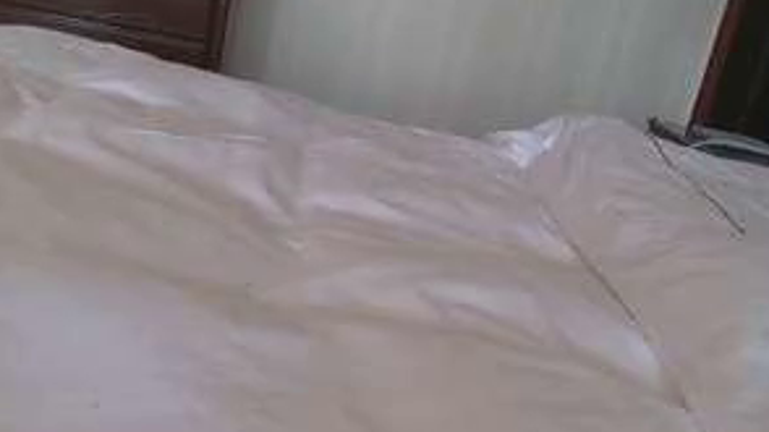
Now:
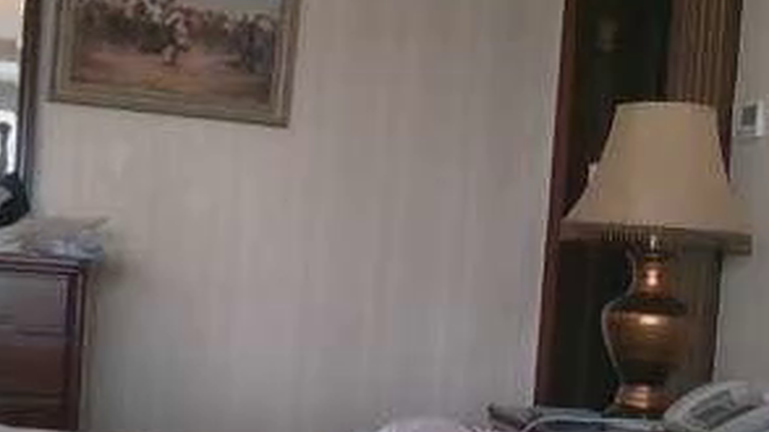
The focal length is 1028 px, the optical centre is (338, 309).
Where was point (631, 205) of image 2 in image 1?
out of view
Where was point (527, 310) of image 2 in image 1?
[705, 22]
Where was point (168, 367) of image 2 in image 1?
[315, 27]
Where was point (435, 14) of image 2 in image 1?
out of view
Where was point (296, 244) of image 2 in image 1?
out of view
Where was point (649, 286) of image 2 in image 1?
out of view
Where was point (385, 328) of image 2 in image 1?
[548, 19]
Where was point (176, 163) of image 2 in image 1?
out of view
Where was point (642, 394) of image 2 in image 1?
out of view
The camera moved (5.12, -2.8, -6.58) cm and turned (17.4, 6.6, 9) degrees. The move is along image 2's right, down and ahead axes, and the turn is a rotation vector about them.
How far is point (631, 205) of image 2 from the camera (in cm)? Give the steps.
Same point in image 1: out of view, so can't triangulate
Depth by eye ≈ 231.4 cm
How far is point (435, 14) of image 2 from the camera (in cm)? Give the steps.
Same point in image 1: out of view, so can't triangulate
Depth by eye ≈ 366.0 cm
